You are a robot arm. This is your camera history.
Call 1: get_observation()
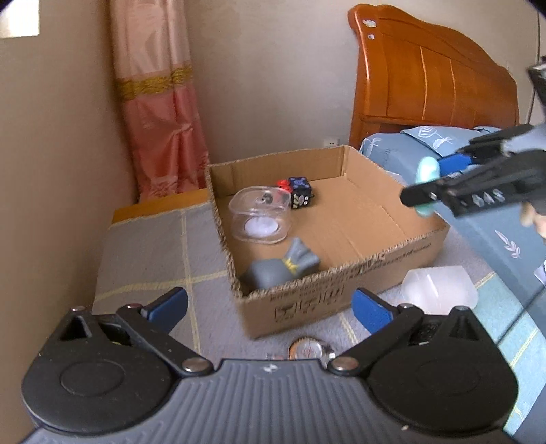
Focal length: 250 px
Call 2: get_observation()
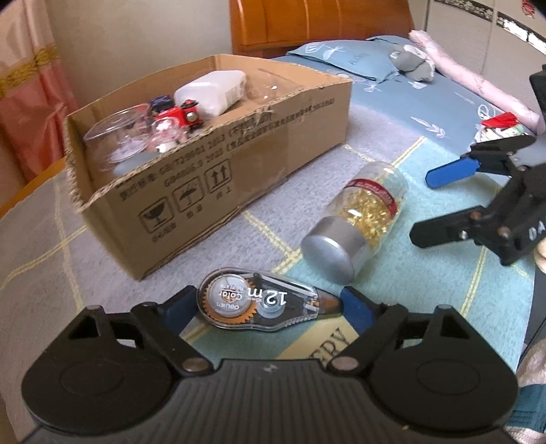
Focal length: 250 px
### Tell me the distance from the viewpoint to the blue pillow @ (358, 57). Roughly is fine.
786 mm.

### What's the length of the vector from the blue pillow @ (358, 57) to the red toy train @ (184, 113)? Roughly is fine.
Around 888 mm.

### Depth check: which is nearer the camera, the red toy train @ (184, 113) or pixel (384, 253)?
Pixel (384, 253) is closer.

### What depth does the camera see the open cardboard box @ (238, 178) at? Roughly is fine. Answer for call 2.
Maybe 181 mm.

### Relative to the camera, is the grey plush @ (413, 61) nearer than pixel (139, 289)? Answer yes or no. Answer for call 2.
no

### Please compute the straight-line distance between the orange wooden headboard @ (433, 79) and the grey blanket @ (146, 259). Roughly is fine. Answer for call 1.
Just about 1393 mm.

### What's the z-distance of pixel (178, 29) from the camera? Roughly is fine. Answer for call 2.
Looks like 758 mm.

